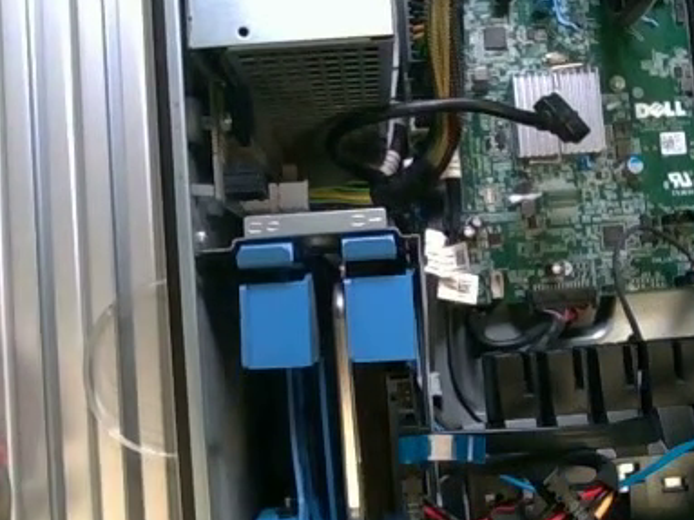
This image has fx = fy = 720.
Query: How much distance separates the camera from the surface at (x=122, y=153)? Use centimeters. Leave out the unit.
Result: 39.6
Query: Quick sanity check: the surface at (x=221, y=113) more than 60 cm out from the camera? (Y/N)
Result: N
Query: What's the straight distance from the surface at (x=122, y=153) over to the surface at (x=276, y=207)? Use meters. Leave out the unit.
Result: 0.157
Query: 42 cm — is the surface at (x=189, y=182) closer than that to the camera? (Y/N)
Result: Y
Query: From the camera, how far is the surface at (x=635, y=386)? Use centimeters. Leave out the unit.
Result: 27.7
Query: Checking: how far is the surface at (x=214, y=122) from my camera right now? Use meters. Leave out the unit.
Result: 0.240
